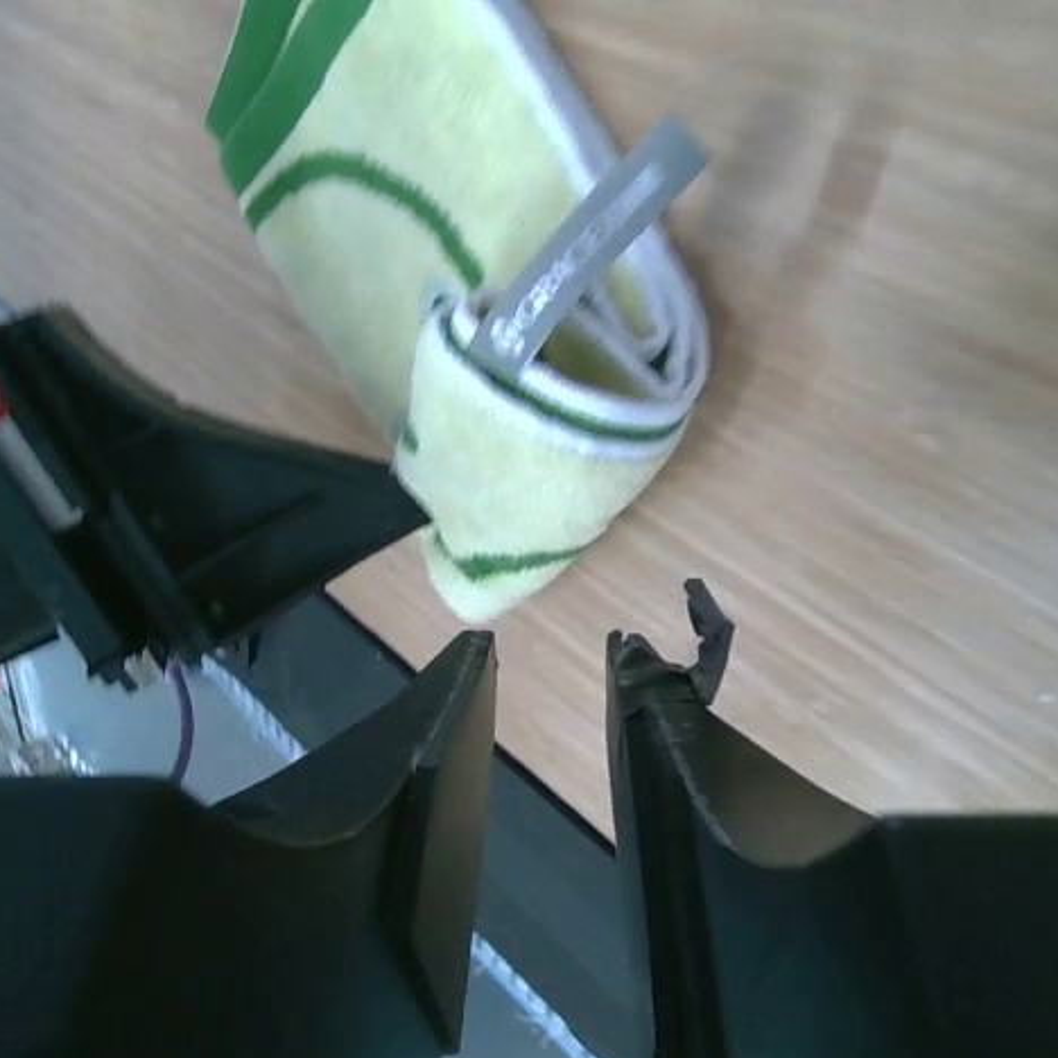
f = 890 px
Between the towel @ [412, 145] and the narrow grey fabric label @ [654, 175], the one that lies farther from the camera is the towel.
